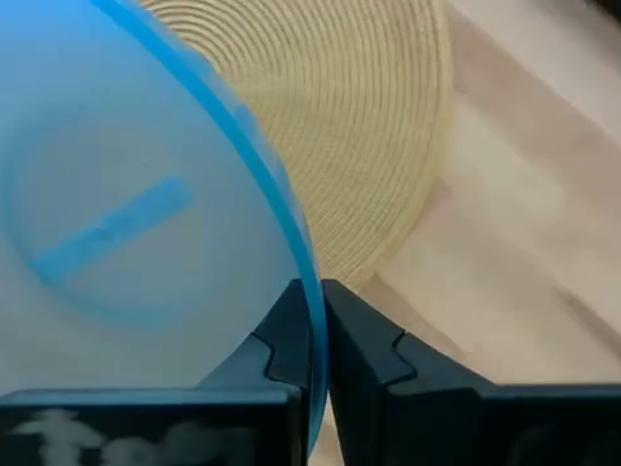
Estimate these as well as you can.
<question>Which one's further back, pixel (426, 286) or pixel (87, 130)? Answer in JSON.</question>
<answer>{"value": "pixel (426, 286)"}</answer>
<question>Which lies at the greater depth: pixel (256, 281) or pixel (606, 325)? Answer in JSON.</question>
<answer>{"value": "pixel (606, 325)"}</answer>
<question>From this vantage point, how far off is pixel (123, 335)? (Unit: cm) Answer in JSON.</question>
<answer>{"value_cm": 13.8}</answer>
<question>Please determine how far apart pixel (71, 315) and pixel (256, 281) are. (Unit: cm) Answer in JSON.</question>
<answer>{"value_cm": 6.9}</answer>
<question>Based on this photo, what's the distance between pixel (606, 325) and pixel (523, 330)? (Unit: cm) Answer in JSON.</question>
<answer>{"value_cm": 5.0}</answer>
<question>what depth is pixel (71, 315) at
(Unit: cm) Answer in JSON.</question>
<answer>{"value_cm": 13.9}</answer>
<question>In the actual world, pixel (123, 335) is how far from pixel (426, 286)? (Unit: cm) Answer in JSON.</question>
<answer>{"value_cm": 20.5}</answer>
